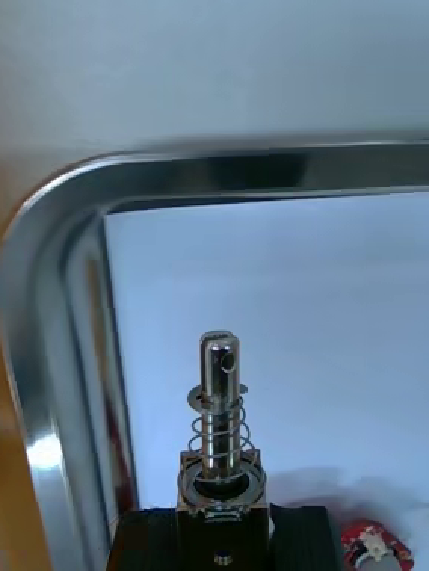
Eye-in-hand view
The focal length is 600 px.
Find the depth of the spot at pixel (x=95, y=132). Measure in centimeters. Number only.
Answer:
16.4
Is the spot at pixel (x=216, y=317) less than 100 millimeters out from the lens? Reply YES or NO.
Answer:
NO
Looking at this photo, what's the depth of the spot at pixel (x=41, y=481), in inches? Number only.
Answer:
7.2
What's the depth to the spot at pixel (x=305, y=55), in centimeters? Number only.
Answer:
15.8
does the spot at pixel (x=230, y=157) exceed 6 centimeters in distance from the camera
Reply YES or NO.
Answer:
YES
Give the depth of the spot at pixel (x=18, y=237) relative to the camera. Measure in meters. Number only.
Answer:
0.145
